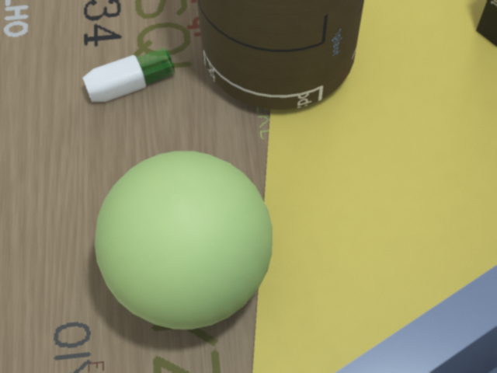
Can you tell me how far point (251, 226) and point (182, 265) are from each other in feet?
0.09

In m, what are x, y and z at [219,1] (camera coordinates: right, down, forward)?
(-0.011, -0.072, 0.303)

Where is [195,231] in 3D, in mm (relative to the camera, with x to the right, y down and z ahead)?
(-18, 15, 261)

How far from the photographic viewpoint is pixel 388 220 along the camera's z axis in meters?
0.33

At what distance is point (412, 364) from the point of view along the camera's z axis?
0.18 metres

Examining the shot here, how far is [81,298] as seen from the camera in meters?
0.32

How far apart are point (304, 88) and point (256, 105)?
2.5 cm

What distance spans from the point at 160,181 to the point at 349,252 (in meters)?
0.10

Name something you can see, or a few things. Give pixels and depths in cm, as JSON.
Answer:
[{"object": "ball", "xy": [183, 239], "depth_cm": 26.0}]

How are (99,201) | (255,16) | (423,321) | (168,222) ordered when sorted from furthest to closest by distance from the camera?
(99,201) → (255,16) → (168,222) → (423,321)

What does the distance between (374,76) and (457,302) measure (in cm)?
19.7

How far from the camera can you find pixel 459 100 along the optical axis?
0.36 metres

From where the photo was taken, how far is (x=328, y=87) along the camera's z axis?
0.35 m

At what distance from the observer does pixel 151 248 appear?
261 millimetres

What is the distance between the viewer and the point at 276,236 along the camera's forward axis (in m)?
0.33

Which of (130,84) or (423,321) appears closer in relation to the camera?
(423,321)

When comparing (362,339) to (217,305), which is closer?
(217,305)

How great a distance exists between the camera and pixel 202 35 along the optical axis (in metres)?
0.34
